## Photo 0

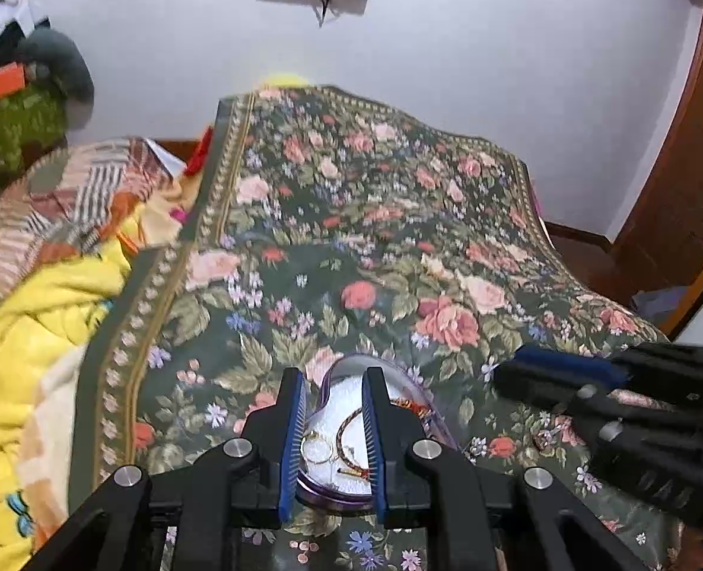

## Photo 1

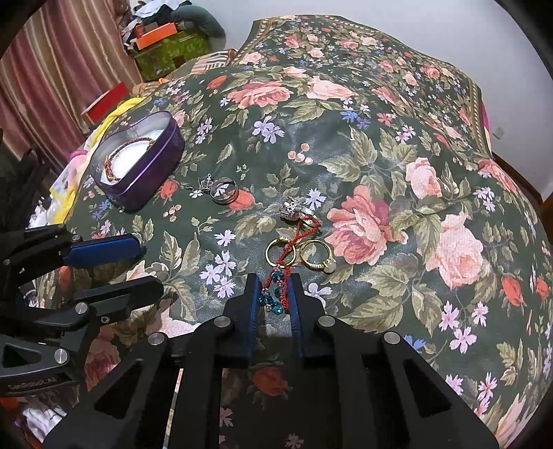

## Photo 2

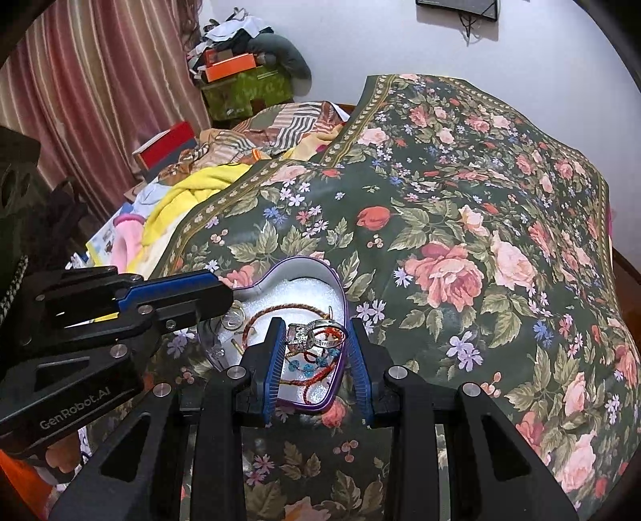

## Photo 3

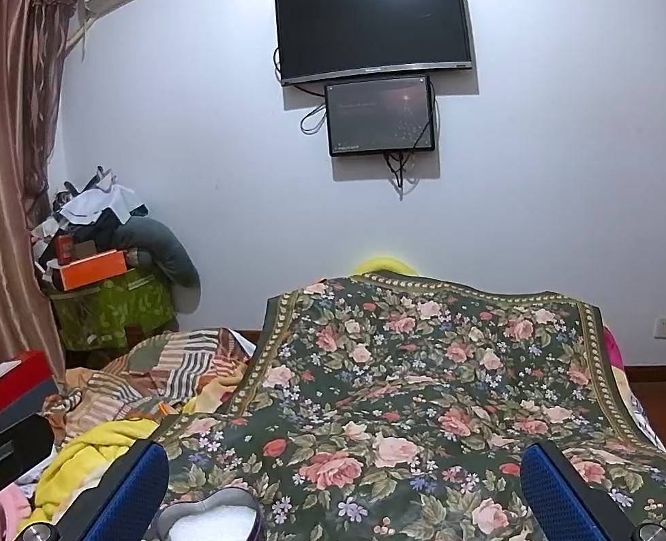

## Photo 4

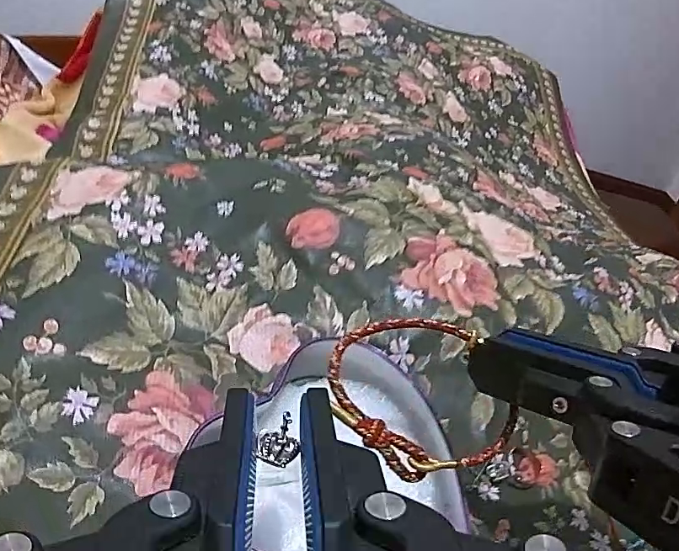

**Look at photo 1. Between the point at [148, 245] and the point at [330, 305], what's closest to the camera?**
The point at [330, 305], by the look of it.

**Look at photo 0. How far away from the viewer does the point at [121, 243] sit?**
About 0.312 m.

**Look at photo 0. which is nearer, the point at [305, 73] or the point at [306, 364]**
The point at [306, 364], I think.

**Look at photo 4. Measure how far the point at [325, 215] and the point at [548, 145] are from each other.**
Roughly 0.603 m.

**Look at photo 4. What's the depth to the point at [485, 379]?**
Close to 0.150 m.

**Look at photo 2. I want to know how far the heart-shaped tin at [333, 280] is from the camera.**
0.155 m from the camera.

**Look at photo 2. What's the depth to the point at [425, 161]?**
Close to 0.383 m.

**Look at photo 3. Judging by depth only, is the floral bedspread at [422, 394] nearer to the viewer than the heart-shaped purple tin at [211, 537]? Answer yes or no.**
No.

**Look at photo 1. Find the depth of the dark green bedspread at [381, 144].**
The dark green bedspread at [381, 144] sits about 0.135 m away.

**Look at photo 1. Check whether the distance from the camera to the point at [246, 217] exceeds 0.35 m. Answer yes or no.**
No.

